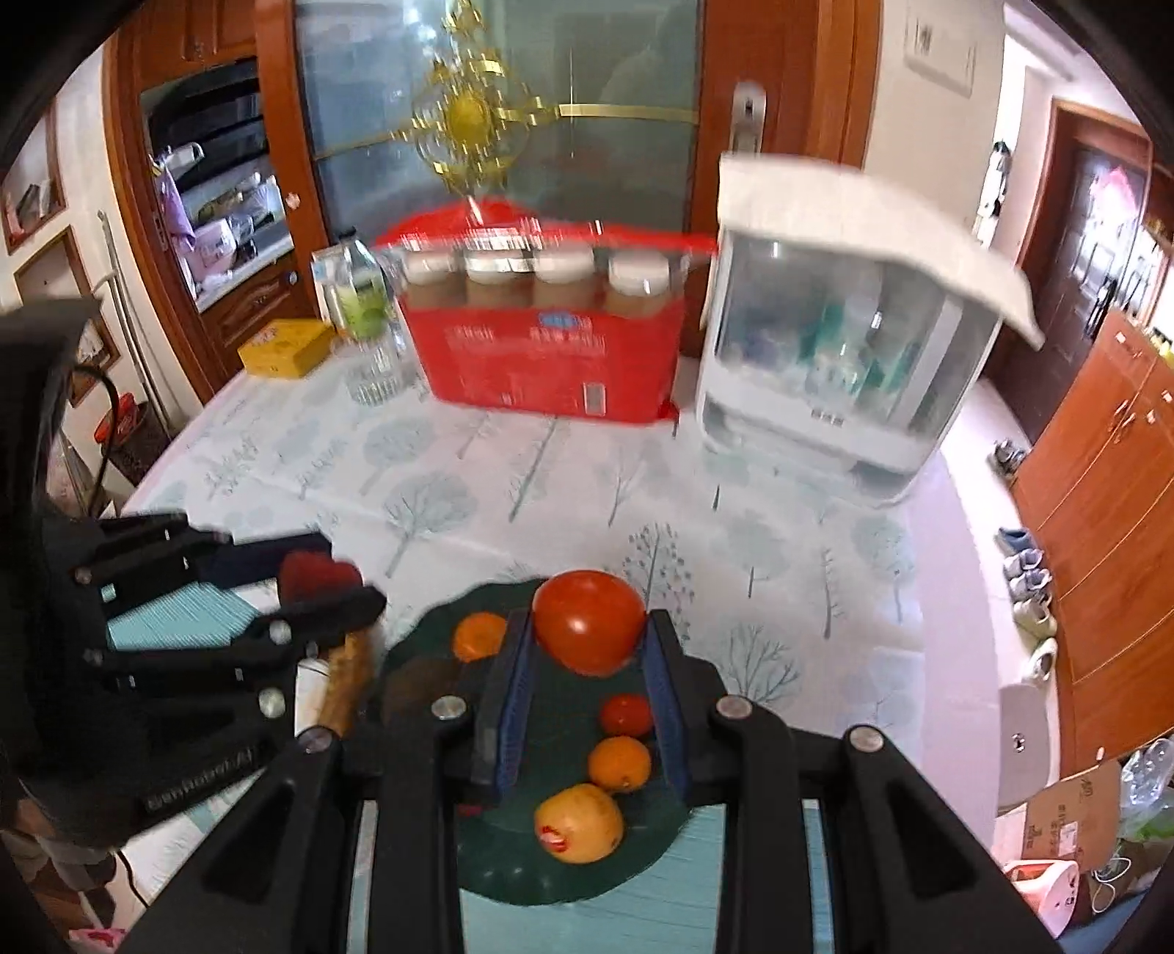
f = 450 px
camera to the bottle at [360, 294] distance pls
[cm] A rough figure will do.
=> I'd say 54 cm.
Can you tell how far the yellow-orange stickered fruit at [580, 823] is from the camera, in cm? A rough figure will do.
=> 21 cm.
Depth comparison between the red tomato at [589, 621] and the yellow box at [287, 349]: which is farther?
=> the yellow box
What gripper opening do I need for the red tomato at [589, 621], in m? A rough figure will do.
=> Approximately 0.03 m.
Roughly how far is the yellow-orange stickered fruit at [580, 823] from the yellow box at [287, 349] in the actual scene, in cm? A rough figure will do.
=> Just about 72 cm.
